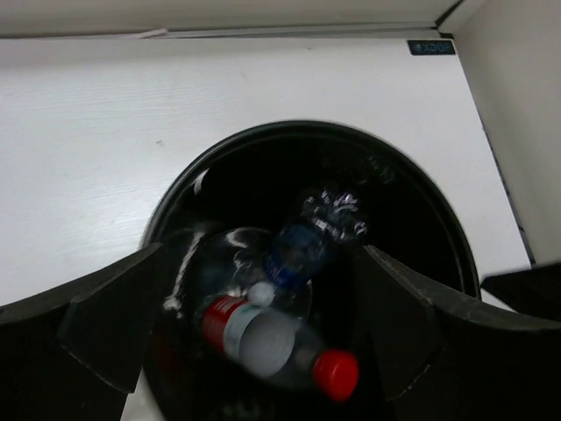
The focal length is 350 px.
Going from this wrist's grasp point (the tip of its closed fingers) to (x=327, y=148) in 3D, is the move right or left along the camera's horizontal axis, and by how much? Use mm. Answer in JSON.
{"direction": "right", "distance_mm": 45}

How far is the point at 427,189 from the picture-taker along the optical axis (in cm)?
25.7

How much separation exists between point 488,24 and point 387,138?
32.7cm

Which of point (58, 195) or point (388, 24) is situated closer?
point (58, 195)

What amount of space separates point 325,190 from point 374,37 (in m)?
0.464

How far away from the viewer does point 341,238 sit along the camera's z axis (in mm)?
291

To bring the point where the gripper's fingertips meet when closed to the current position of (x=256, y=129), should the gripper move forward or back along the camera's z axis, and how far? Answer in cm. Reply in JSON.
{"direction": "forward", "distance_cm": 7.8}

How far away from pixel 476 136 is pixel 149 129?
579mm

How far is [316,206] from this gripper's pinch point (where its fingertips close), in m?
0.167

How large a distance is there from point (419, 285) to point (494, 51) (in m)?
0.755

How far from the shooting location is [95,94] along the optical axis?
1.554 feet

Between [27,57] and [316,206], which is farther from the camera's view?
[27,57]

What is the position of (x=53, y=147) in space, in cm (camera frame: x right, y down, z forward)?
(-28.7, -8.6, 44.4)

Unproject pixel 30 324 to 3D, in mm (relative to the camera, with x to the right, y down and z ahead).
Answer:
(-49, 22, 69)

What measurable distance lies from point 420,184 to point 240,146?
0.451 ft

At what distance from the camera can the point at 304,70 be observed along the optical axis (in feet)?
1.878

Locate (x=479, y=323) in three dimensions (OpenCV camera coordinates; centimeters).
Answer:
(3.9, 2.1, 6.6)

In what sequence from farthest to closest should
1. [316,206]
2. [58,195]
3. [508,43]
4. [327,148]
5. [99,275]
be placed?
[508,43] → [58,195] → [316,206] → [327,148] → [99,275]

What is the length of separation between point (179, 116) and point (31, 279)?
282 mm

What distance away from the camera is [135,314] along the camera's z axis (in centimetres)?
11.8

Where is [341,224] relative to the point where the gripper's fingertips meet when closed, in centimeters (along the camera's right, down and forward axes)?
(6.5, -0.7, 15.6)

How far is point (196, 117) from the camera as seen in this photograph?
1.656 feet

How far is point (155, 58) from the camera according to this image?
0.508m

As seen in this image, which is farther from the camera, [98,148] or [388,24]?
[388,24]

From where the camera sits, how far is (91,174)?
0.448m

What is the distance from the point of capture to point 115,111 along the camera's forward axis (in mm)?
475

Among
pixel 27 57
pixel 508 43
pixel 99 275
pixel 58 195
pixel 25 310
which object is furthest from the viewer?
pixel 508 43
